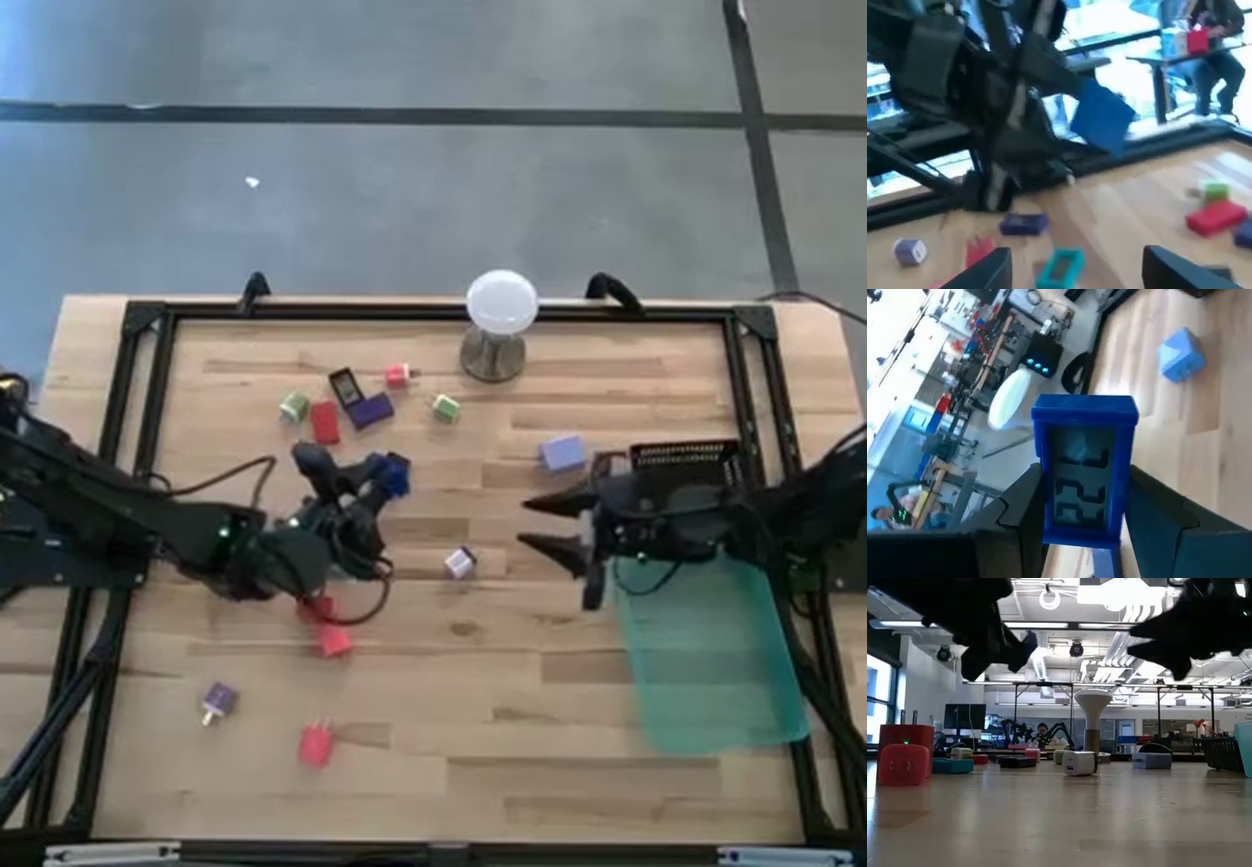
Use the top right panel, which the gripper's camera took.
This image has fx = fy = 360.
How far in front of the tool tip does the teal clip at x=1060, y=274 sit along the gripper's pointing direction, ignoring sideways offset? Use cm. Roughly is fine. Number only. 24
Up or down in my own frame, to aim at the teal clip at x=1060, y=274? down
